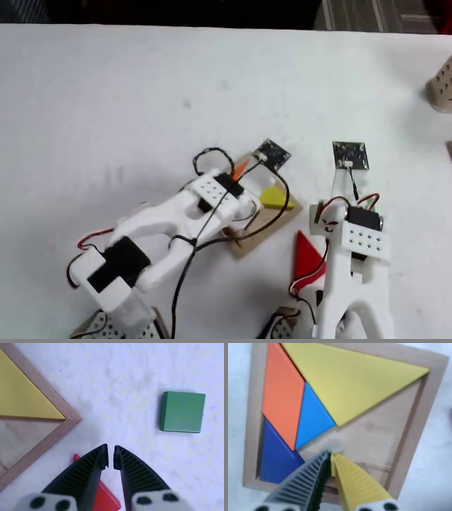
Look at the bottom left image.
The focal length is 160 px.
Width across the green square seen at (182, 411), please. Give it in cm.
Roughly 3.6 cm

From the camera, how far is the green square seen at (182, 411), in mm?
Roughly 138 mm

